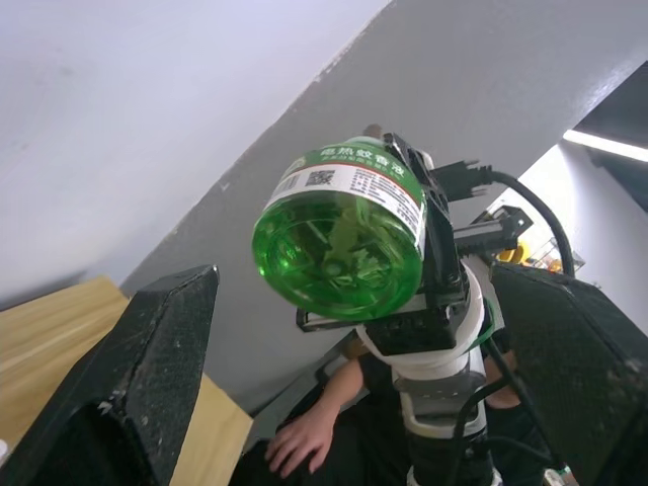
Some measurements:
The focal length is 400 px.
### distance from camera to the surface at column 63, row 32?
about 21.2 cm

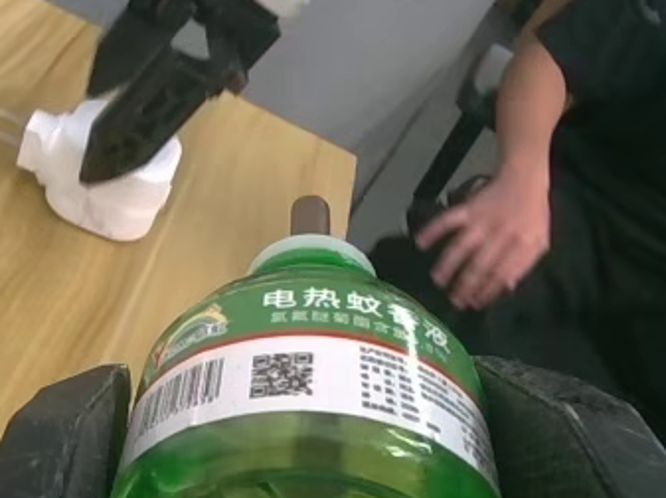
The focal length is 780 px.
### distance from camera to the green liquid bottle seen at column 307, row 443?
about 7.0 cm

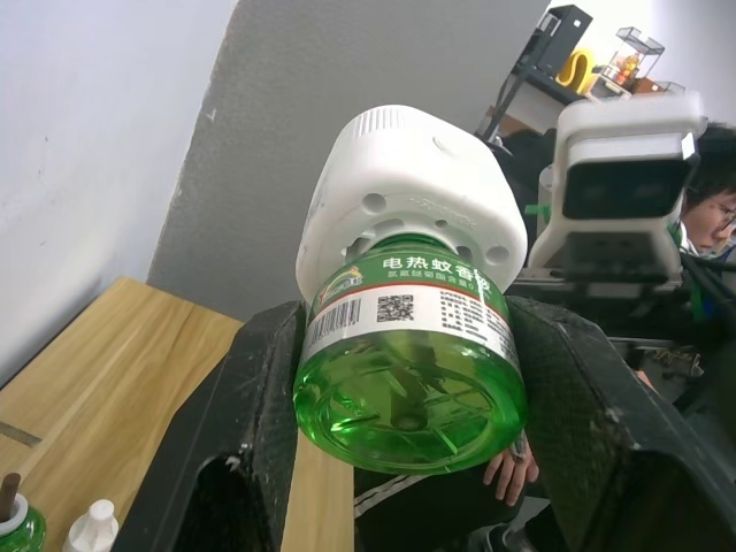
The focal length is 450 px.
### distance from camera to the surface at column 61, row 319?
about 43.7 cm

